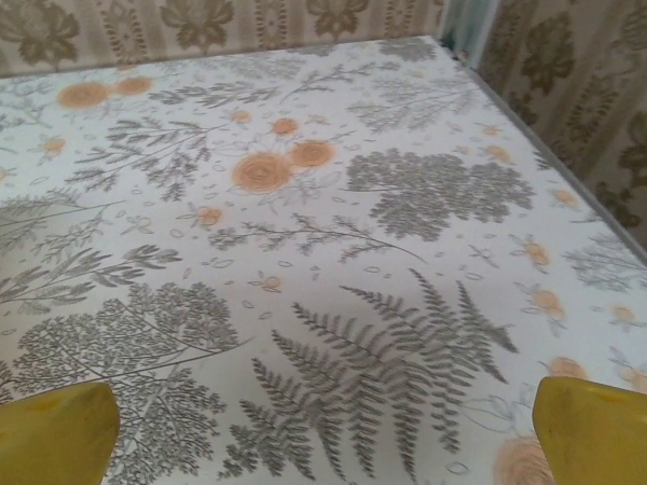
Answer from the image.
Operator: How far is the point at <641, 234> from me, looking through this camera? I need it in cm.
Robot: The point at <641, 234> sits about 32.7 cm away.
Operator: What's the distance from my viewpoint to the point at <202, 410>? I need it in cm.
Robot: Somewhere near 19.5 cm.
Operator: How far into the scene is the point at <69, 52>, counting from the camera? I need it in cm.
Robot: That's 39.3 cm.
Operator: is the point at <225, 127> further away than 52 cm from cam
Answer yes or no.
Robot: no
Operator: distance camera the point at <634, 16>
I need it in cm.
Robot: Around 30.1 cm.
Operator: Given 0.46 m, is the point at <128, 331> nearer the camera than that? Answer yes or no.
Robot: yes
